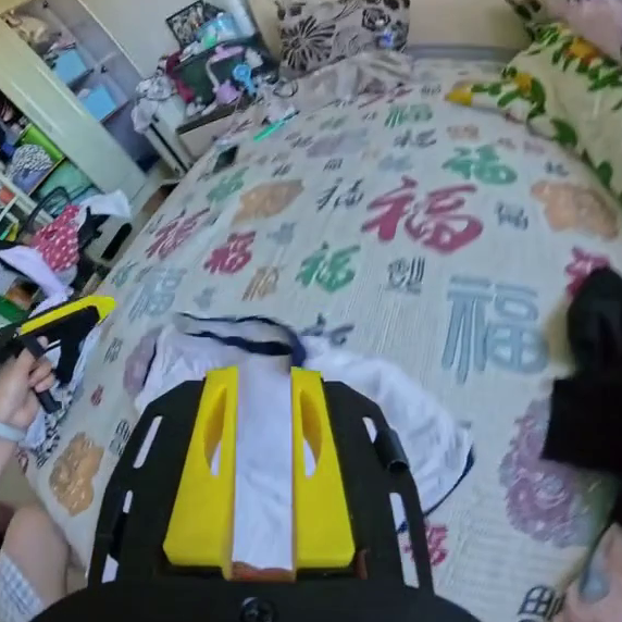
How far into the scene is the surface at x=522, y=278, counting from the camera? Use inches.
15.6 inches
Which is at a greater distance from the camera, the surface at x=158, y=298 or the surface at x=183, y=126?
The surface at x=183, y=126
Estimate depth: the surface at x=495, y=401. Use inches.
12.3 inches
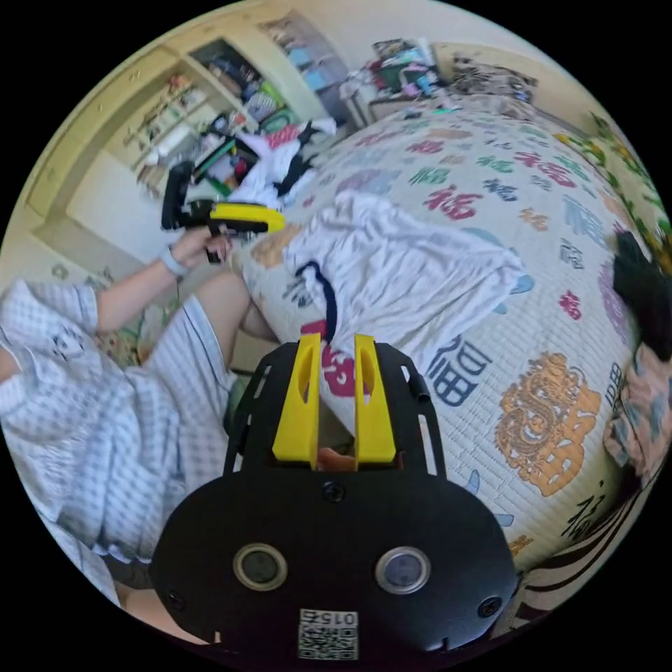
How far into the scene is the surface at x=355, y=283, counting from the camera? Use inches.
12.7 inches
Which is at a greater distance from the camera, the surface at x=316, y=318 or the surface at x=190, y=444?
The surface at x=316, y=318
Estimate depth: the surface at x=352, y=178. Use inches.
17.9 inches
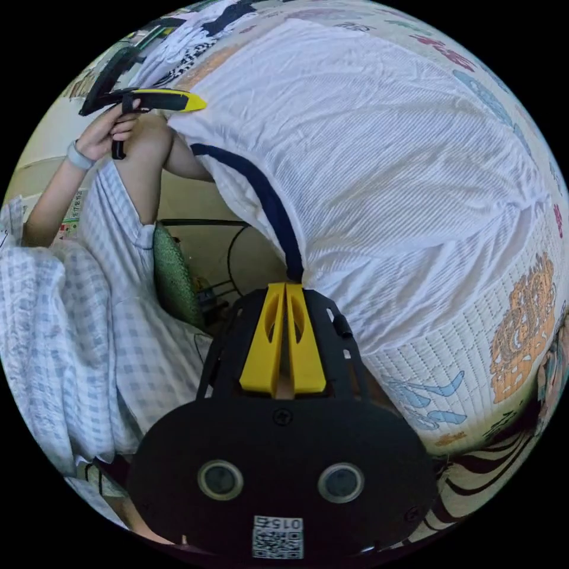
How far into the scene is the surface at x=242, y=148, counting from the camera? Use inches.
5.0 inches
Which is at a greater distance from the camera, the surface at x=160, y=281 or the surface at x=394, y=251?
The surface at x=160, y=281
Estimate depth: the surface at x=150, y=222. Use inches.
8.3 inches
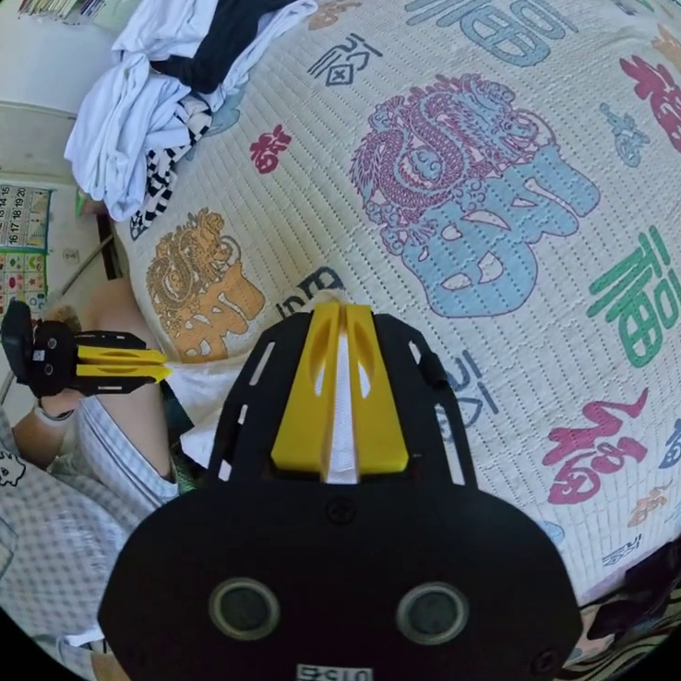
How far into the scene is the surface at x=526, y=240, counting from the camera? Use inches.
5.6 inches
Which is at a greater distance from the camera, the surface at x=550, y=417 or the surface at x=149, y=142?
The surface at x=149, y=142
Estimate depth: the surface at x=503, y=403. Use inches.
6.6 inches
